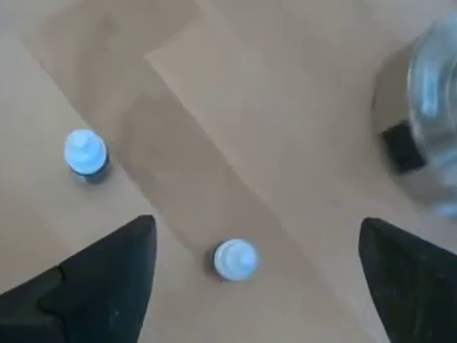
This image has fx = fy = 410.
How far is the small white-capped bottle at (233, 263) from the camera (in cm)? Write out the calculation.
Physical span ~ 1.9 cm
Edge pixels: (233, 239), (233, 281)
Span in the image = 281 - 239 = 42 px
Distance from the camera = focal length * physical span / span in the image = 410 * 1.9 / 42 = 18.5 cm
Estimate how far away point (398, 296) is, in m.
0.088
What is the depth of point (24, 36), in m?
0.216
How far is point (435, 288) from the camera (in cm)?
7.5
